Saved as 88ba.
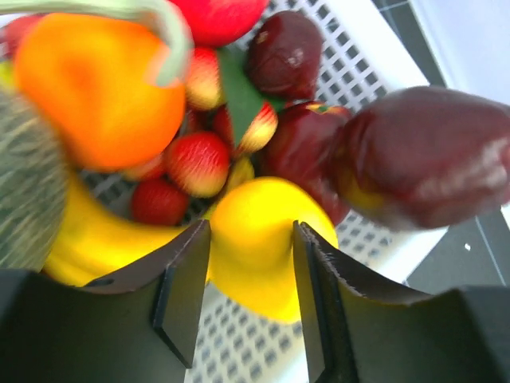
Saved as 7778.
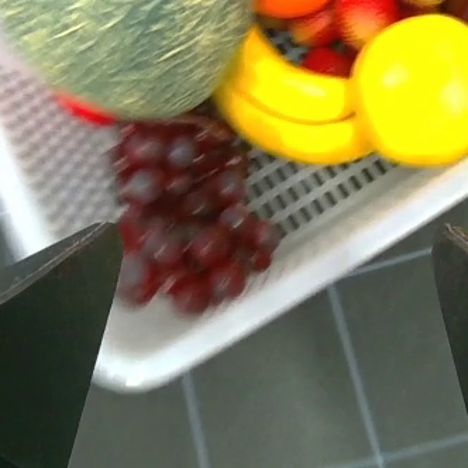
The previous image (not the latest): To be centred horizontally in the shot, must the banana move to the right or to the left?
right
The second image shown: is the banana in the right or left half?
right
